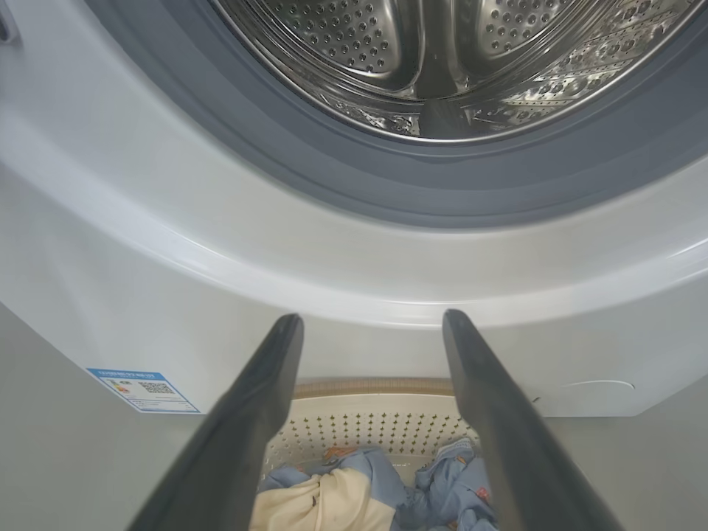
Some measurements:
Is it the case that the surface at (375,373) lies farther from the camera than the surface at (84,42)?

Yes

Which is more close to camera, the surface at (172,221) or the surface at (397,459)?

The surface at (172,221)

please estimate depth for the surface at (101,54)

Approx. 13.6 cm

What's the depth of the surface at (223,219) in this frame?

Approx. 20.1 cm

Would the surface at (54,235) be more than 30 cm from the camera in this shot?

No

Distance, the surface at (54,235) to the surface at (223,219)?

Approx. 8.5 cm

